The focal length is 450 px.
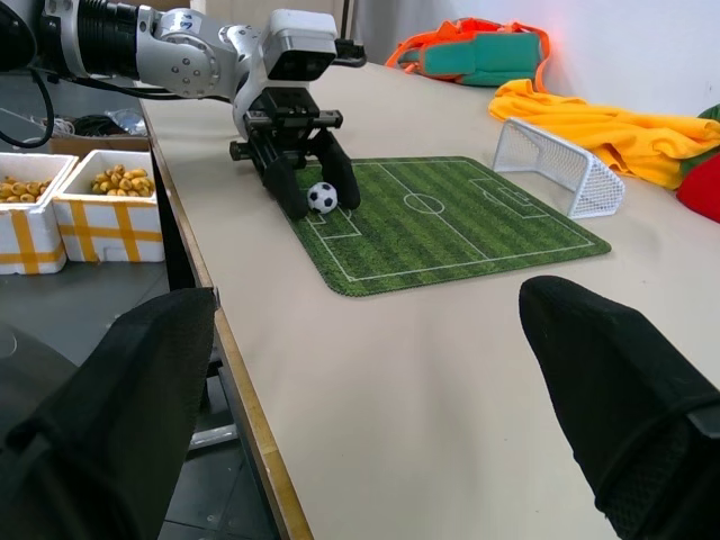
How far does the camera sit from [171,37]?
356mm

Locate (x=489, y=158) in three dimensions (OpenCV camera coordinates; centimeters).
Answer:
(15.8, -12.5, 51.0)

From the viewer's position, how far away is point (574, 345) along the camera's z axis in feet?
0.260

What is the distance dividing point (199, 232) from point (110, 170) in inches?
59.32

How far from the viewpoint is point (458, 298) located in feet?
0.878

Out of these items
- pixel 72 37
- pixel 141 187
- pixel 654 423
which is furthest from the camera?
pixel 141 187

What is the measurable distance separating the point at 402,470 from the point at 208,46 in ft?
1.158

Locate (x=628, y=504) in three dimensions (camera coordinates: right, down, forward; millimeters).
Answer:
(42, 36, 67)

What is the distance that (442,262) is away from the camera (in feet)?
0.983

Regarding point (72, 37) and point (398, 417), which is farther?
point (72, 37)

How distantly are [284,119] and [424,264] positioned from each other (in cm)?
15.4

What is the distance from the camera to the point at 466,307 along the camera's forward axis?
261 millimetres

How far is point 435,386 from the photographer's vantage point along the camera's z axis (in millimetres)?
206

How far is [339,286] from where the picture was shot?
10.29 inches

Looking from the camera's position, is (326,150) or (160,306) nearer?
(160,306)

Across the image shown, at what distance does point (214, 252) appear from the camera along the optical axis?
0.908 feet

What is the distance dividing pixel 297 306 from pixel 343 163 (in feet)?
0.487

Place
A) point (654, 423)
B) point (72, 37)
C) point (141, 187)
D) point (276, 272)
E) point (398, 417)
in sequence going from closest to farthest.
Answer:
1. point (654, 423)
2. point (398, 417)
3. point (276, 272)
4. point (72, 37)
5. point (141, 187)

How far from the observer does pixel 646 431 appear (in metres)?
0.062

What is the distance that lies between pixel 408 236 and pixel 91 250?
1463 mm

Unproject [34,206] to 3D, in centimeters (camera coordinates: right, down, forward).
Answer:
(-94.6, -17.9, 130.7)

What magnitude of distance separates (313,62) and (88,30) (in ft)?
0.602

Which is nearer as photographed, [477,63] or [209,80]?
[209,80]
